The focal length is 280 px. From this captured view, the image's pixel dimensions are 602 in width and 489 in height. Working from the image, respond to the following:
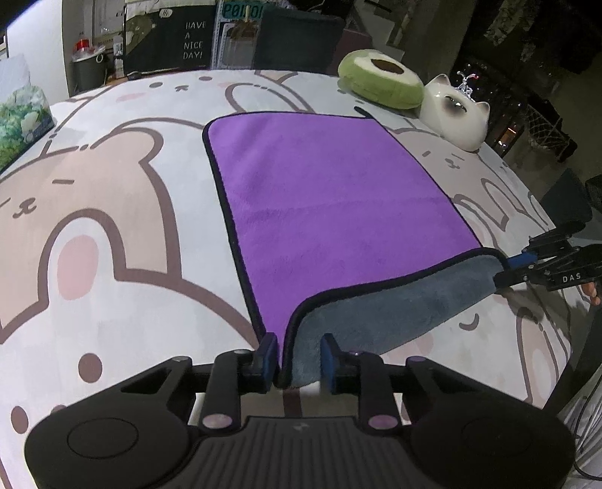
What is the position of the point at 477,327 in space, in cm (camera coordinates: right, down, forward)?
(17.9, 5.2, 24.0)

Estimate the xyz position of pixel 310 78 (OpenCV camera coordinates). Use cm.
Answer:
(2.0, -40.4, 47.3)

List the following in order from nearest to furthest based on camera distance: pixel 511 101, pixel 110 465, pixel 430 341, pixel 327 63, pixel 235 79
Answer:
pixel 110 465, pixel 430 341, pixel 235 79, pixel 327 63, pixel 511 101

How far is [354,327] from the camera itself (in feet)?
0.607

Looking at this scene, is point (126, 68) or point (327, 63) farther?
point (126, 68)

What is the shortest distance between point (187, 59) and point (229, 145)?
6.121ft

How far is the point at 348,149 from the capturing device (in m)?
0.332

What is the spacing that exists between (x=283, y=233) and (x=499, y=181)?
1.673ft

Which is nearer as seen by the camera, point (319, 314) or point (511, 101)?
point (319, 314)

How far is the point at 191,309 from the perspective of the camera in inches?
7.31

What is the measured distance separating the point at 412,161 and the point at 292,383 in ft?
1.150

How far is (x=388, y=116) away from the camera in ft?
1.476

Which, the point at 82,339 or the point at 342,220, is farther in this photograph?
the point at 342,220

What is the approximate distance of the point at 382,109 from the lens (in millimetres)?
462

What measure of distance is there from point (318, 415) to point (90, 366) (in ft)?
0.520

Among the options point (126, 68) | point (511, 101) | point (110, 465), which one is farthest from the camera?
point (511, 101)

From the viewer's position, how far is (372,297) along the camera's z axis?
203 millimetres

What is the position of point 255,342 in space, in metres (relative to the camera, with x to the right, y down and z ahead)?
(-0.030, 0.046, 0.185)

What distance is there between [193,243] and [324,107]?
33.6 cm

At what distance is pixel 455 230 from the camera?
0.304 metres

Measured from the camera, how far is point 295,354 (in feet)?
0.538

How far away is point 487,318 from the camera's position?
250 millimetres

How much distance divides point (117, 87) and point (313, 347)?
0.526 meters
